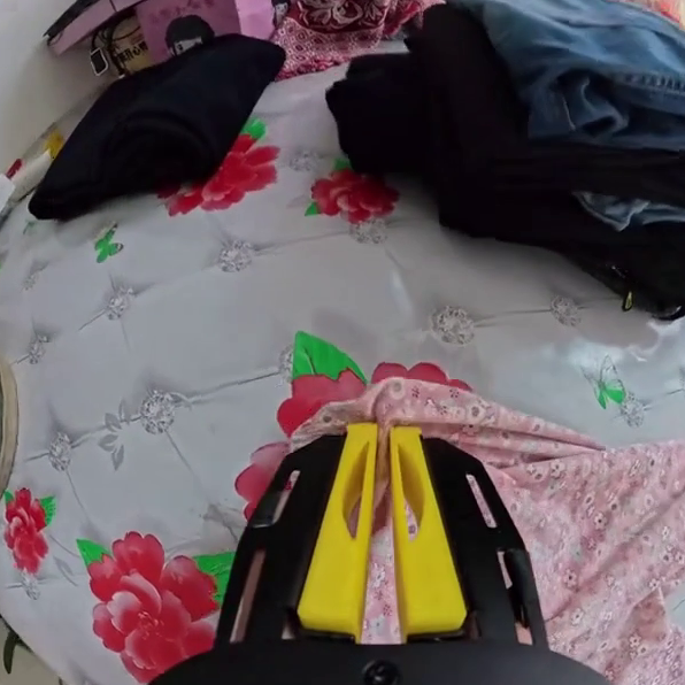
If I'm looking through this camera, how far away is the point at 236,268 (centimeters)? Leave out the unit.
25.6
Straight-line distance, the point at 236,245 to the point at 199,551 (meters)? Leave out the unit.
0.233
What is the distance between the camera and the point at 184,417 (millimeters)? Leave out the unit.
211
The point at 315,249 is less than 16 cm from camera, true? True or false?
false
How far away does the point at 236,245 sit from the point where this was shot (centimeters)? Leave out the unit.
26.6
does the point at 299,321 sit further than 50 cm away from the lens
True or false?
false
